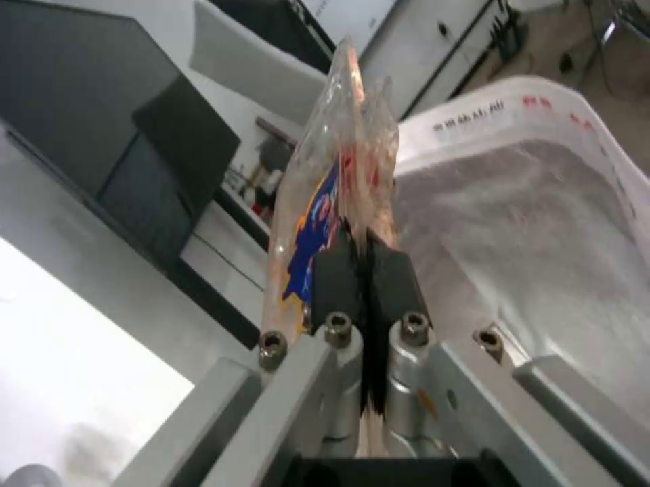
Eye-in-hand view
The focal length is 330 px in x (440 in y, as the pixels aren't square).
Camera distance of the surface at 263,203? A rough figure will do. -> 215 centimeters
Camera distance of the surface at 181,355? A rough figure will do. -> 88 centimeters
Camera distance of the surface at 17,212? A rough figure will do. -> 74 centimeters
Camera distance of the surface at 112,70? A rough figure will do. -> 101 centimeters
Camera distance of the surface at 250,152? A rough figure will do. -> 278 centimeters
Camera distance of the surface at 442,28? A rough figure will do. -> 268 centimeters
